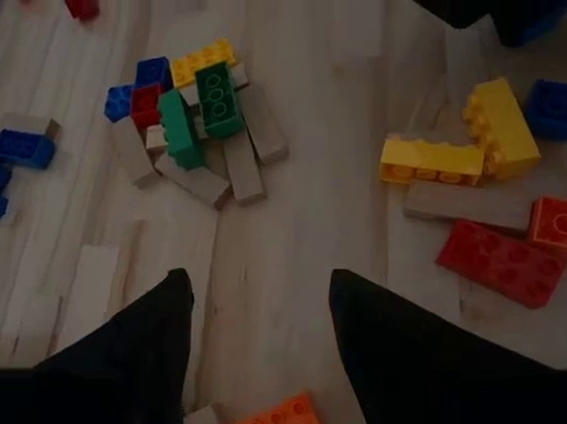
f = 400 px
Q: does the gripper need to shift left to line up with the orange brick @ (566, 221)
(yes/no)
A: No
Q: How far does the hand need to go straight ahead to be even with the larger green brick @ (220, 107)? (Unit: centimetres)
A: 25.7cm
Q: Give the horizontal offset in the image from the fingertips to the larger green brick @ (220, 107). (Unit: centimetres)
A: Left 1.9cm
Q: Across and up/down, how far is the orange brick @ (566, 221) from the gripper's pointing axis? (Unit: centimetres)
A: Right 20.2cm, down 2.8cm
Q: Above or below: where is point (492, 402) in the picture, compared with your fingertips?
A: Below
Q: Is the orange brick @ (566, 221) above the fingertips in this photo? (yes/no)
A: Yes
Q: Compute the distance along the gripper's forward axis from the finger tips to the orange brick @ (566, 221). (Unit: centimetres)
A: 13.7cm
